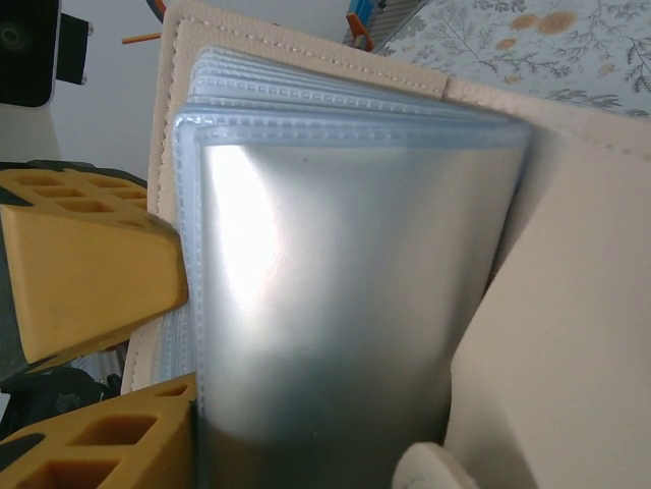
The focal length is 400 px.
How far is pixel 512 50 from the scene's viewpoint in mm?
480

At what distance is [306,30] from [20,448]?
68.8cm

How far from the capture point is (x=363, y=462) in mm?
67

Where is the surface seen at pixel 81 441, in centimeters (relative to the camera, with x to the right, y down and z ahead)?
(-3.9, 3.1, 6.3)

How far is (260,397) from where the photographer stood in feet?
0.20

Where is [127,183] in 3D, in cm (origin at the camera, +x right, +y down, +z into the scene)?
(-6.6, -2.0, 13.1)

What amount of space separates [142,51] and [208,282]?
23.12 inches

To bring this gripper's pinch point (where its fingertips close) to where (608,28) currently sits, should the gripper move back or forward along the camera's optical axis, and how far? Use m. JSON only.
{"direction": "forward", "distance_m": 0.333}

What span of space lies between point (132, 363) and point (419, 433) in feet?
0.27

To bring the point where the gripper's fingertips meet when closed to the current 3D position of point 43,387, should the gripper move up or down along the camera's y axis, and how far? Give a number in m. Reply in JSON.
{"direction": "down", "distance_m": 0.098}

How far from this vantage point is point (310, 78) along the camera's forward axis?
0.07 meters

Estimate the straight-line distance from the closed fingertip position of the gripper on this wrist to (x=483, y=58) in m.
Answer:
0.52

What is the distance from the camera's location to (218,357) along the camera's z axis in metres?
0.06

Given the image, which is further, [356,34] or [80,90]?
[356,34]

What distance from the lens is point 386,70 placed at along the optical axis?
77mm

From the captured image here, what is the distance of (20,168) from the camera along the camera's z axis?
4.73 inches

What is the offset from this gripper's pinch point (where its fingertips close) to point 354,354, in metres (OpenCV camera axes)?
(0.004, -0.018, -0.033)

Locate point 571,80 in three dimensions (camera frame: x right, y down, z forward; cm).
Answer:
(25.6, -17.0, 41.6)

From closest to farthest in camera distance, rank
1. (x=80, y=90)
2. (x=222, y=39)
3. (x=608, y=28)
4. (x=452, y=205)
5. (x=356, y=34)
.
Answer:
(x=452, y=205), (x=222, y=39), (x=608, y=28), (x=80, y=90), (x=356, y=34)

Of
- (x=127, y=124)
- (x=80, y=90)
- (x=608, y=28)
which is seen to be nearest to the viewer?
(x=608, y=28)

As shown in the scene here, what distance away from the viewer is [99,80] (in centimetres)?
52.0

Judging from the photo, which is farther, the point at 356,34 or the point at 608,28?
the point at 356,34

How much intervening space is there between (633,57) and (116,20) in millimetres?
586

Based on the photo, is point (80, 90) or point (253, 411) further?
point (80, 90)

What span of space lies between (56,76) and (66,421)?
125 mm

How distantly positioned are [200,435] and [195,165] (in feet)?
0.14

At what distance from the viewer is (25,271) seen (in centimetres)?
8.5
